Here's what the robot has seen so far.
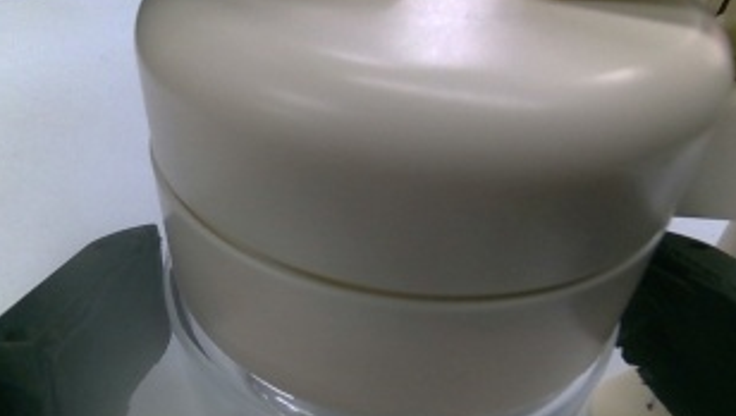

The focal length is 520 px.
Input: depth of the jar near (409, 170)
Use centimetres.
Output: Approx. 4.3cm
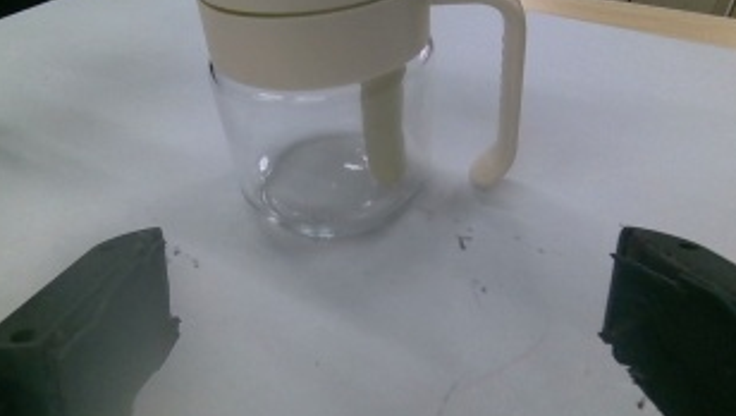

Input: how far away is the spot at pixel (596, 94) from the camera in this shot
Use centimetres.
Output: Approx. 28.6cm
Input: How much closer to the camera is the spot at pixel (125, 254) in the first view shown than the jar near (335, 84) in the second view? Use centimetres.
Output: 8.9cm
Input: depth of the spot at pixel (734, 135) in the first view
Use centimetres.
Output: Approx. 6.1cm
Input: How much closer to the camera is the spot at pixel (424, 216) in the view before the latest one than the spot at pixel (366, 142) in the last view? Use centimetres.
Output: 14.3cm
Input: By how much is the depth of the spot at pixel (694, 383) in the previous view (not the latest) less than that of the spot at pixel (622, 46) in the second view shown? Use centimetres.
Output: 25.2cm
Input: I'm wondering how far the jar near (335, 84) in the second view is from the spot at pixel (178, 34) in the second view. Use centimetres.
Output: Approx. 27.9cm
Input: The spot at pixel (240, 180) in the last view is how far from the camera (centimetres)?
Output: Approx. 23.2cm
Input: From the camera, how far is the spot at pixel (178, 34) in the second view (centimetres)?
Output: Approx. 38.7cm
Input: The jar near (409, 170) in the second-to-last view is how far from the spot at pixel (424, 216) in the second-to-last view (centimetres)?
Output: Approx. 0.5cm
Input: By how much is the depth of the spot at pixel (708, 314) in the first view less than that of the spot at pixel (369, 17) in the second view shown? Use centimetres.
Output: 8.1cm
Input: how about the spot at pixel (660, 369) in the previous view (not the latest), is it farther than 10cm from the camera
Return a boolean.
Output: False
